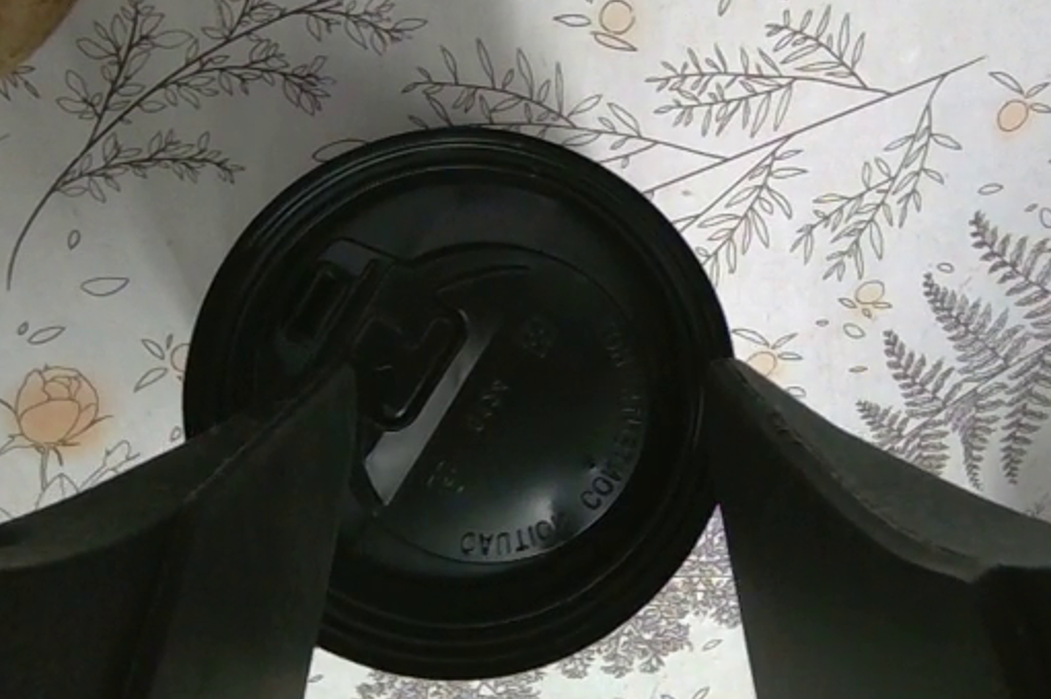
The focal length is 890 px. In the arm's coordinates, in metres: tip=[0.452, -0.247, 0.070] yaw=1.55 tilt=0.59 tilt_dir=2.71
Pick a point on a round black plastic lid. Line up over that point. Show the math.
Round black plastic lid: at (544, 340)
Spot straight below the gripper: (532, 363)
Offset right in the picture ~ 0.003 m
Offset up in the picture ~ 0.004 m
Picture right, in the arm's axes = (cos(yaw), sin(yaw)) = (cos(1.55), sin(1.55)) = (0.021, 1.000)
Picture up, in the arm's axes = (-sin(yaw), cos(yaw)) = (-1.000, 0.021)
Move = offset right * picture right + offset up * picture up = 0.003 * (0.021, 1.000) + 0.004 * (-1.000, 0.021) = (-0.004, 0.003) m
Goal = tip + move = (0.452, -0.247) + (-0.004, 0.003) = (0.448, -0.244) m
Distance to move = sqrt((-0.004)**2 + 0.003**2) = 0.005 m
Lined up to begin with (within 0.02 m)? 0.005 < 0.02, so yes
